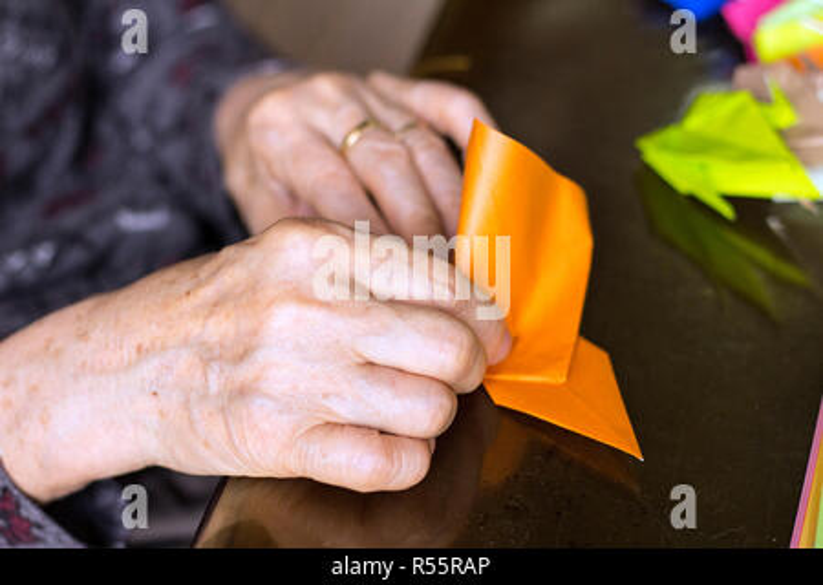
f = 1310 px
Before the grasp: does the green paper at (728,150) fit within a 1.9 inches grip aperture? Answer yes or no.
No.
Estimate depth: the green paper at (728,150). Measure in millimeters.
507 millimeters.
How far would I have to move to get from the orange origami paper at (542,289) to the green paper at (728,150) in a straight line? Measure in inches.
4.3 inches.
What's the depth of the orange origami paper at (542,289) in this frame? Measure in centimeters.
45.4 centimeters.
